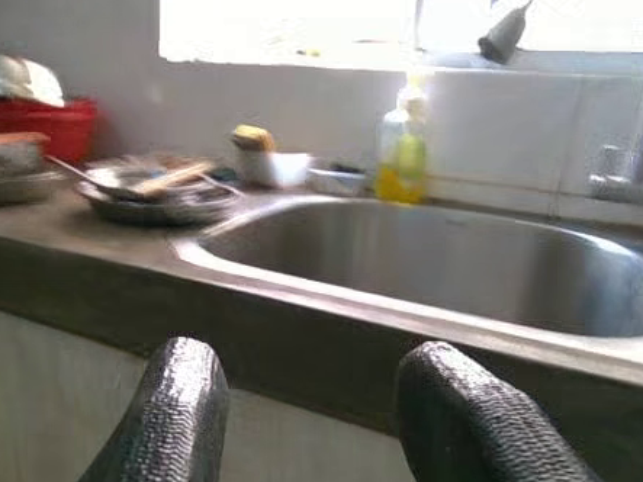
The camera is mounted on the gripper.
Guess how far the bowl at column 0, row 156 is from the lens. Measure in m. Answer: 0.737 meters
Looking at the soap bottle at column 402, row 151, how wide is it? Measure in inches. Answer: 2.5 inches
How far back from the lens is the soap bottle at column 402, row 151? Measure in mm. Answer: 864 millimeters
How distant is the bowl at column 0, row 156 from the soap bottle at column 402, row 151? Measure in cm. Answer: 55.1 centimeters
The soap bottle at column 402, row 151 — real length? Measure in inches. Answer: 6.6 inches
